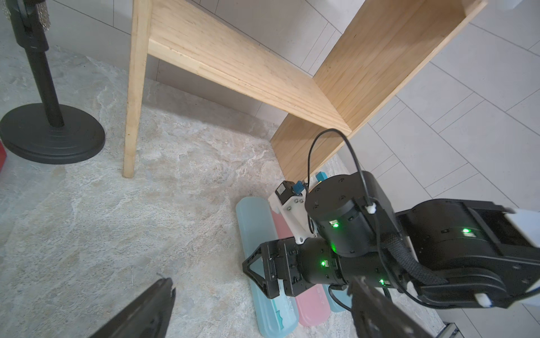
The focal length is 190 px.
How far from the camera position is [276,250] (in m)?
0.268

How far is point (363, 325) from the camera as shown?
3.16 inches

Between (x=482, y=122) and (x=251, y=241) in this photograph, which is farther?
(x=482, y=122)

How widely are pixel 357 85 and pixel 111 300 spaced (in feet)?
1.683

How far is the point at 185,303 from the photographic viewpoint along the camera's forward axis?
249mm

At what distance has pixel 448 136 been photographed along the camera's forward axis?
0.610 m

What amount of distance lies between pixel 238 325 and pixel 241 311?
0.016 metres

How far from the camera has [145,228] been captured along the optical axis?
0.903ft

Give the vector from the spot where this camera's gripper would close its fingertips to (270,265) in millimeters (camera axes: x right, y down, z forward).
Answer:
(11, 61, 161)

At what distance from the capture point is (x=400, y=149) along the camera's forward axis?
0.711 metres

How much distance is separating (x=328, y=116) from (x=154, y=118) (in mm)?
361

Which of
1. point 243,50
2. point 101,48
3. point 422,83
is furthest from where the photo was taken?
point 422,83

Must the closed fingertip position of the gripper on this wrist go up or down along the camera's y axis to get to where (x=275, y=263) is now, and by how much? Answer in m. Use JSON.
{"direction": "down", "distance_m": 0.060}

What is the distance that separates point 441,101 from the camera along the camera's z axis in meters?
0.625

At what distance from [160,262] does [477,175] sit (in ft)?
2.756

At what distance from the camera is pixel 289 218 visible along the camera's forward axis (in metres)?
0.289

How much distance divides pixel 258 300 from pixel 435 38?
0.459 metres

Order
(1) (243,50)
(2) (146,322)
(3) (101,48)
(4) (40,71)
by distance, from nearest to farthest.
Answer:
(2) (146,322) → (4) (40,71) → (1) (243,50) → (3) (101,48)

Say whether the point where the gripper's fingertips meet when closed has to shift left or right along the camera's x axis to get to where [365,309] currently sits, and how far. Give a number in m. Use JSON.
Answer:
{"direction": "right", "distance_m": 0.042}

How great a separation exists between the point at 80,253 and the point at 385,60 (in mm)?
540

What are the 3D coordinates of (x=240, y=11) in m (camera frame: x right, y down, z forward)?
(-0.054, -0.379, 0.462)

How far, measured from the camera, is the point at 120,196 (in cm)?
28.2

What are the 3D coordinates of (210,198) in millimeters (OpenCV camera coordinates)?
(-99, 37, 360)

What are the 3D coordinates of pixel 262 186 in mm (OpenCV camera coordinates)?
(0, 20, 451)

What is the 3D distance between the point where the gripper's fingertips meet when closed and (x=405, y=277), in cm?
14.8

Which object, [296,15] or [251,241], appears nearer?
[251,241]

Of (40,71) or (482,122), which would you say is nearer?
(40,71)
